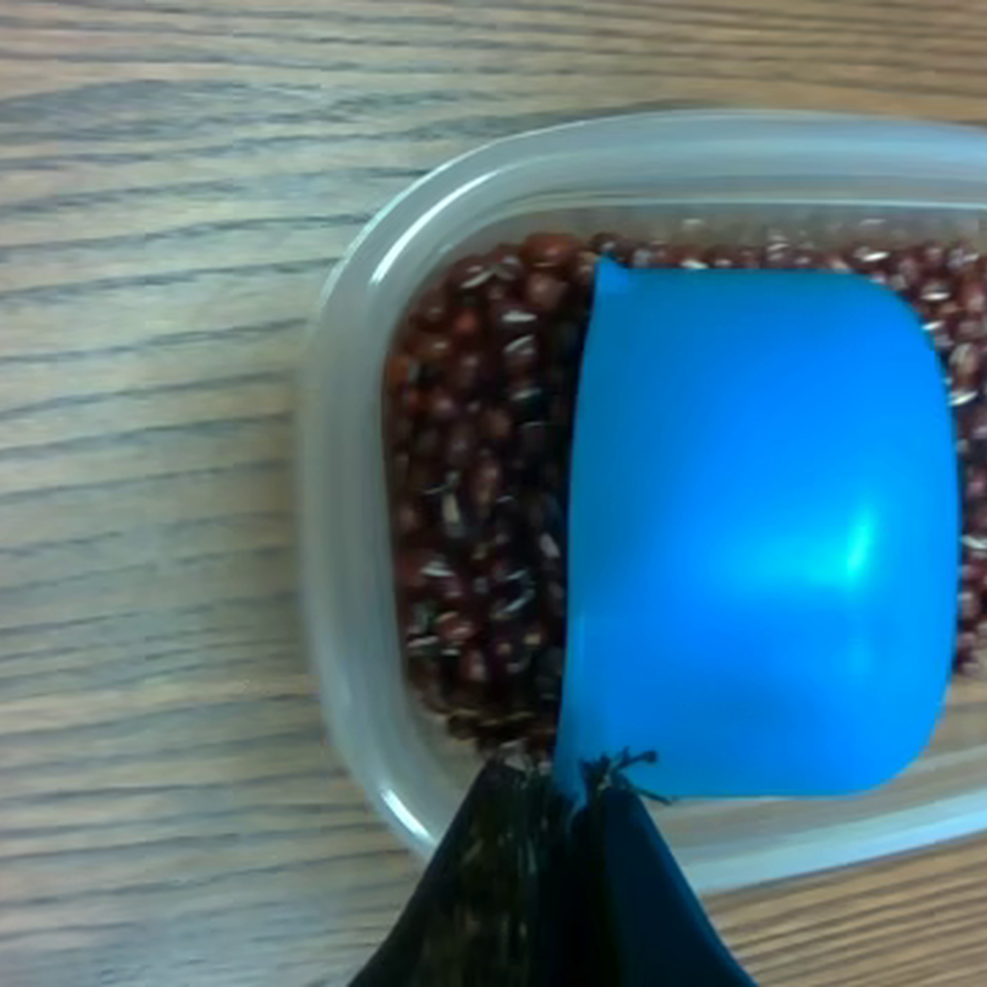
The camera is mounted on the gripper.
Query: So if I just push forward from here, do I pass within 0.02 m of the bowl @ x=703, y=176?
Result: No
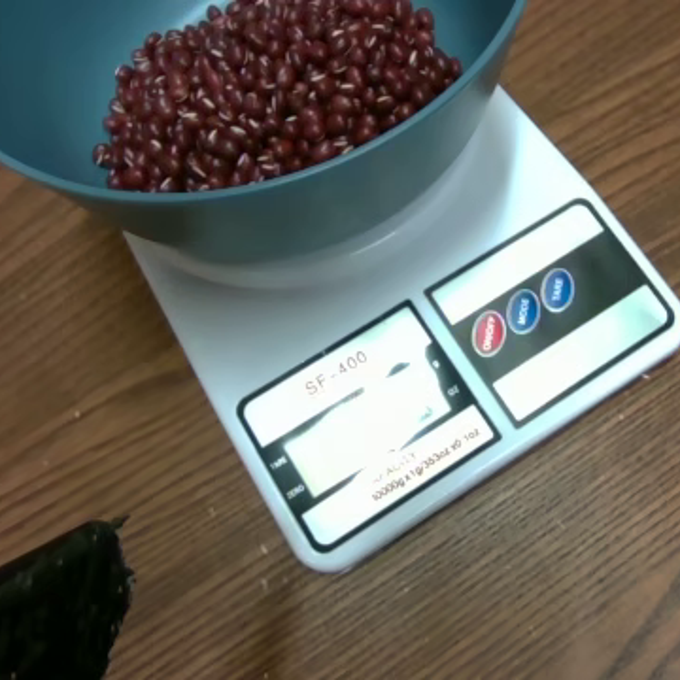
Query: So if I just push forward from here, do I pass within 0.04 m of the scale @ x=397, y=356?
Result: Yes
